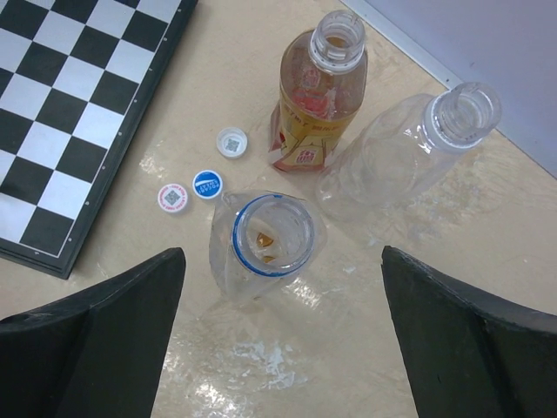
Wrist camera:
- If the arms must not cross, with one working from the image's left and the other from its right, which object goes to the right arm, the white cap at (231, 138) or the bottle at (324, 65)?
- The bottle
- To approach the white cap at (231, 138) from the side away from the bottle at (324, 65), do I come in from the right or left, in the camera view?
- Left
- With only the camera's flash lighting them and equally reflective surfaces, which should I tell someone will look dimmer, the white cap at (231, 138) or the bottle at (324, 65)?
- The white cap
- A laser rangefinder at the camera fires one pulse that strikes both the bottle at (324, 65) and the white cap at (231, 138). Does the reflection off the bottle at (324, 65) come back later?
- No
